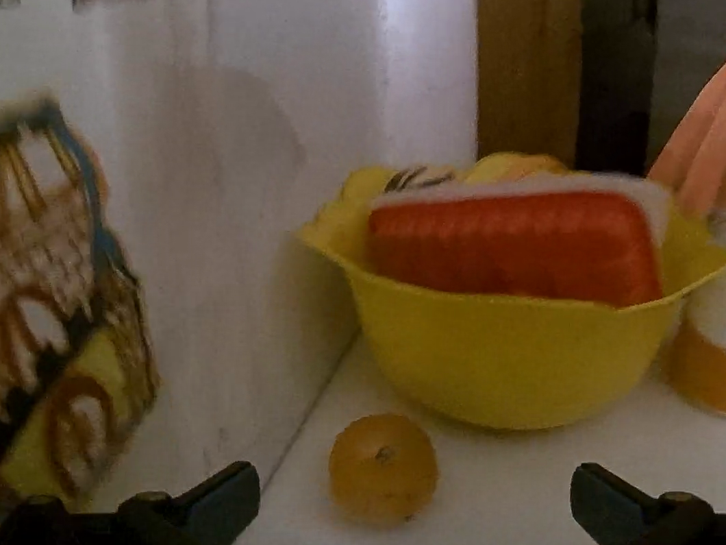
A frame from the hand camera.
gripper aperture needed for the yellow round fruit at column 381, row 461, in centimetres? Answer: Approximately 4.4 cm.
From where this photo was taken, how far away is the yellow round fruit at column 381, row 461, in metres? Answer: Approximately 0.200 m.
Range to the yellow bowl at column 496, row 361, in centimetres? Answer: Approximately 20.4 cm.
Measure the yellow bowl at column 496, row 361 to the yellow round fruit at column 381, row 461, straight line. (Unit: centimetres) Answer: Approximately 6.1 cm.
